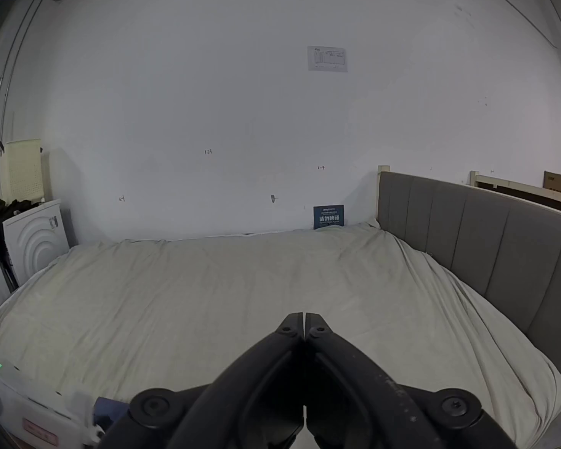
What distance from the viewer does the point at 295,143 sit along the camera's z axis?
1.097 m

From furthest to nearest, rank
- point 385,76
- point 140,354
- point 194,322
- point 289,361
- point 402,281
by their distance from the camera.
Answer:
point 385,76
point 402,281
point 194,322
point 140,354
point 289,361

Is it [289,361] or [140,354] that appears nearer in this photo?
[289,361]

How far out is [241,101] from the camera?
1.026 meters

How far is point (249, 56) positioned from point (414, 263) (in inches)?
49.93

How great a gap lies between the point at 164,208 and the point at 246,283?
0.814 m

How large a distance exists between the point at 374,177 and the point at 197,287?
1060mm

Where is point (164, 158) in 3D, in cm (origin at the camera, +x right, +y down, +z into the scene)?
(-67.4, -36.9, 109.9)

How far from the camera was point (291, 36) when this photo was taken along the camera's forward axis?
2.983 ft

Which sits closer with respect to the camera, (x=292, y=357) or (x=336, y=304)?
(x=292, y=357)

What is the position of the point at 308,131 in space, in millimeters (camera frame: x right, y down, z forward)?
(140, -495, 1078)

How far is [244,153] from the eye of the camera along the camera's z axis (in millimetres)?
1106

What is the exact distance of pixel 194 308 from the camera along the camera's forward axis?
1.845 ft

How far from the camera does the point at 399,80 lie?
3.197ft

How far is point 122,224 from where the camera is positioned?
1.199m

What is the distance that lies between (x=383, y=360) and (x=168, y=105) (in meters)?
1.431

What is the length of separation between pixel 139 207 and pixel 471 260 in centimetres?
159.1

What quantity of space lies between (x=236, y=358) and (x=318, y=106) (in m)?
1.151

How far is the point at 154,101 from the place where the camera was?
3.288 feet

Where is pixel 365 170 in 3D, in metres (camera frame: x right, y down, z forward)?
(0.479, -0.306, 1.139)

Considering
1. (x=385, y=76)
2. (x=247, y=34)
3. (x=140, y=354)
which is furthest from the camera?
(x=385, y=76)

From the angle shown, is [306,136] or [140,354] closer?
[140,354]

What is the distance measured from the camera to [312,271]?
0.714 m
